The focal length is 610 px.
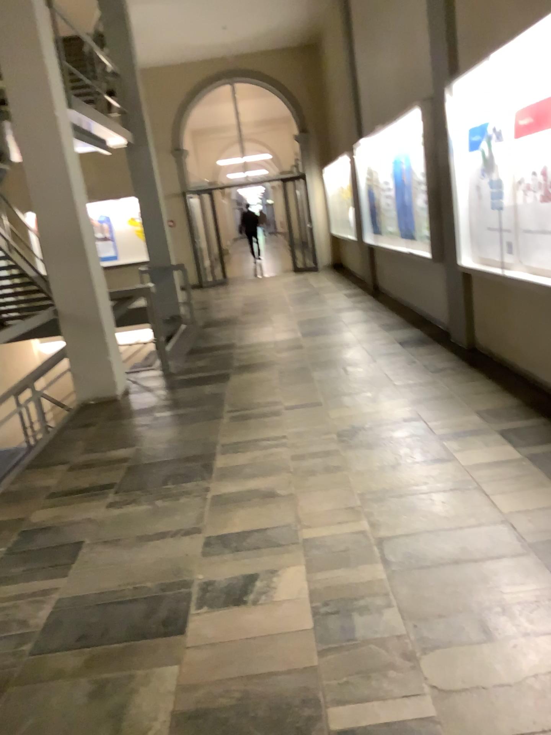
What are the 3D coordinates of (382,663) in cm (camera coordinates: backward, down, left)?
(-190, 93, -33)

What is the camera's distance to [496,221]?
4285 millimetres

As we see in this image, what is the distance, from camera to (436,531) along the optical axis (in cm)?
259

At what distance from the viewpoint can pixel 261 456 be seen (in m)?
3.69

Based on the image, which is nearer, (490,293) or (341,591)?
(341,591)

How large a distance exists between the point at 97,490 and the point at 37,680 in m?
1.53

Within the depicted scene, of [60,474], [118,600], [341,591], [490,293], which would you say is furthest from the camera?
[490,293]

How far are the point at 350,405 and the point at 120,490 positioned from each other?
5.68ft

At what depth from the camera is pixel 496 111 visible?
4047 mm

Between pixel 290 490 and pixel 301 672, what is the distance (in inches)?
51.5

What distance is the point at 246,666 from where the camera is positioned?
77.6 inches

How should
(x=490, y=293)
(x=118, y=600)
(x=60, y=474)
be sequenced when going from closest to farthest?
(x=118, y=600) → (x=60, y=474) → (x=490, y=293)

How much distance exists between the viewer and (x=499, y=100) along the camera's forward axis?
3988 mm

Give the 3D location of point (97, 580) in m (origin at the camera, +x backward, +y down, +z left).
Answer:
(-2.60, 0.92, 0.76)

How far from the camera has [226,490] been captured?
329 cm

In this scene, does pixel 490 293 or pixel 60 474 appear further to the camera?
pixel 490 293

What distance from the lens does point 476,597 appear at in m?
2.14

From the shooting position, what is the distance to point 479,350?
495 centimetres

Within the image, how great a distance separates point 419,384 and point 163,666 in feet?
10.1

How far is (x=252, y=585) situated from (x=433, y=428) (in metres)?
1.77

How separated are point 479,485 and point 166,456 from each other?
194 cm

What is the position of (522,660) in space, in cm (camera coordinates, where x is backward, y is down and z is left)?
(-183, 88, -74)
